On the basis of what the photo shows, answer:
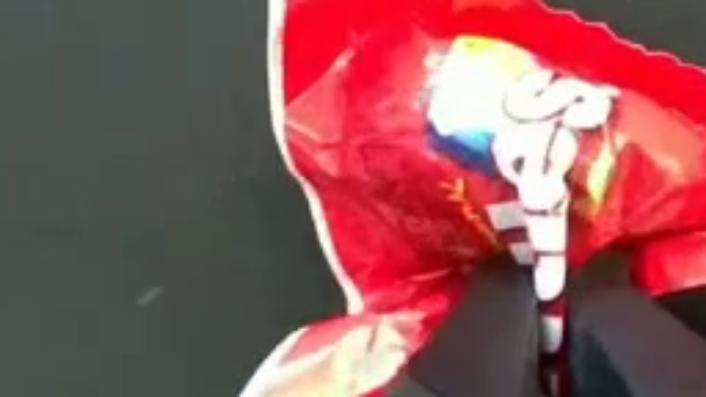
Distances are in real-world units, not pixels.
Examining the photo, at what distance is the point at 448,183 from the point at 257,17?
0.132 feet

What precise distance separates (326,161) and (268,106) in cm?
2.2

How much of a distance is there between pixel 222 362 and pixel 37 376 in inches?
1.15

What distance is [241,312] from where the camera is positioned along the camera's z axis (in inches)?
5.01

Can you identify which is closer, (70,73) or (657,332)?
(657,332)

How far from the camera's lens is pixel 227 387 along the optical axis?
0.129 m

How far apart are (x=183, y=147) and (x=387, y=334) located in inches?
1.88

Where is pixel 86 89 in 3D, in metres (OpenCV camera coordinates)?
(-0.037, -0.016, 0.130)

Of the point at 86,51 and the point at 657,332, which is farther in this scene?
the point at 86,51

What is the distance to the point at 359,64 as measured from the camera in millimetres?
101

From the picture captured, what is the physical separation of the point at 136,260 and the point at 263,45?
0.117 feet

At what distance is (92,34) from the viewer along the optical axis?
0.128 m

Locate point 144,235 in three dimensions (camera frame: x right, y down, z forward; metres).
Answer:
(-0.029, 0.005, 0.130)

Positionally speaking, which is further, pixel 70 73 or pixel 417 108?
pixel 70 73

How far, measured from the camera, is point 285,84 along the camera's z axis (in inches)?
4.12

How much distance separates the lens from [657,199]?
0.309ft

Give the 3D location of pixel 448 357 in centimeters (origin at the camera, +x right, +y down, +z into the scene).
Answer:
(0.8, 1.3, 7.7)

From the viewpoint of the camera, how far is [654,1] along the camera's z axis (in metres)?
0.106

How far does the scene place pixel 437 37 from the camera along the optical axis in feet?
0.326

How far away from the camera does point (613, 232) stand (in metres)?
0.095

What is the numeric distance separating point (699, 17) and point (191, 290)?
7.7 cm
